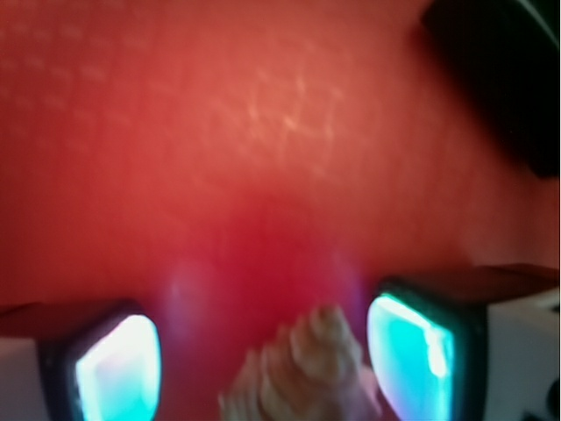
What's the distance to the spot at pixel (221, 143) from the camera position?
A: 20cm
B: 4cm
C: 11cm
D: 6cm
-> D
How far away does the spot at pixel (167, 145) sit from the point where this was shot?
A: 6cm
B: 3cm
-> A
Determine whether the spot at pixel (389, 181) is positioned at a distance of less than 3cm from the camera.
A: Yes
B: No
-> B
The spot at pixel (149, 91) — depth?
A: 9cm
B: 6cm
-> B
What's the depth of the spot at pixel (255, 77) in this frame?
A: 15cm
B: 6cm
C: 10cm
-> B
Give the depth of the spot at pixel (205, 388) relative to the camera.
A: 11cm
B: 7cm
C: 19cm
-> B
